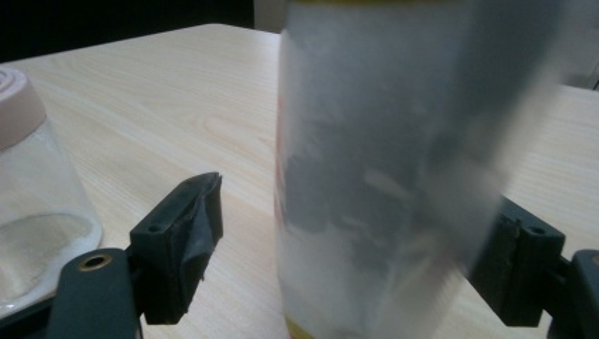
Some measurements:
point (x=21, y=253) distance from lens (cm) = 13.2
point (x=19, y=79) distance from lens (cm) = 13.1
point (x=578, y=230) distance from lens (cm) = 18.0
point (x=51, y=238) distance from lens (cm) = 14.1
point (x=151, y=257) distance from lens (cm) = 6.6
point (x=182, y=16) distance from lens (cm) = 115.9
